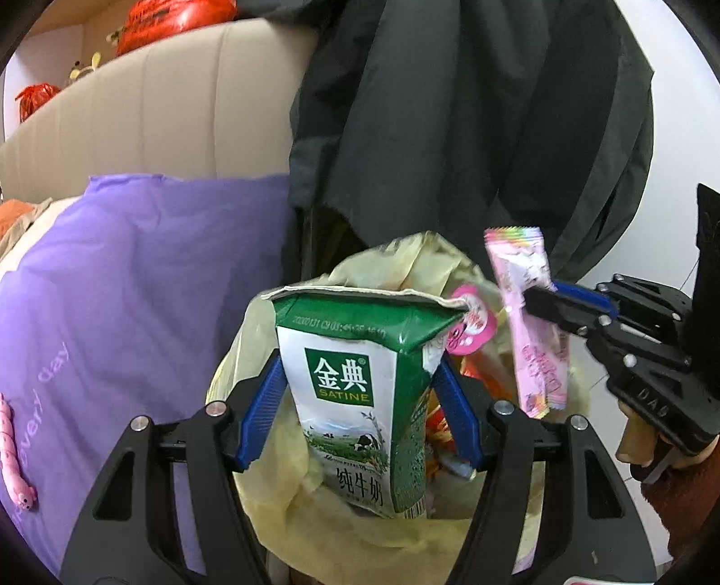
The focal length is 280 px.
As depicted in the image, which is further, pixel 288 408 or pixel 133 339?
pixel 133 339

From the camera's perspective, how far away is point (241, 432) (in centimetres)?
6.6

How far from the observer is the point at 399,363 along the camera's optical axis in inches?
3.43

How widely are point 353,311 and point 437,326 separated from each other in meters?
0.03

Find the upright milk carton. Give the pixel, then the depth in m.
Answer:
(356,396), 0.094 m

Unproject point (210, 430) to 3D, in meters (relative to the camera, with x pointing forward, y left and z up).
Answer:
(0.061, 0.041, -0.038)

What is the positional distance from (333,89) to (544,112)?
280mm

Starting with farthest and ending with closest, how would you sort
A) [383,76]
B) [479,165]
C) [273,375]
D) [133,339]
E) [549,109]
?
[479,165] > [383,76] > [549,109] > [133,339] > [273,375]

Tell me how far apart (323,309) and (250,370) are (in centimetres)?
7.0

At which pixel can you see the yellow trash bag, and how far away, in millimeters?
[315,509], 91 millimeters

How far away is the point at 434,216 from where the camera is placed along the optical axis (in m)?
0.36

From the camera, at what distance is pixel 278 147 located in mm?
443

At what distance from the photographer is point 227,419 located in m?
0.07

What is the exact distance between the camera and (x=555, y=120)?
0.21m

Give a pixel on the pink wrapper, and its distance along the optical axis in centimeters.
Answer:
(532,324), 13.4 centimeters

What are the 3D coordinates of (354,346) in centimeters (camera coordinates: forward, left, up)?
(9.2, 0.2, -1.8)

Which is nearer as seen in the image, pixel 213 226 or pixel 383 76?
pixel 383 76

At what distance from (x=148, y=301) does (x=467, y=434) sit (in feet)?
0.93

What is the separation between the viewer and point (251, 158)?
453mm

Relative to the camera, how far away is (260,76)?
13.90 inches
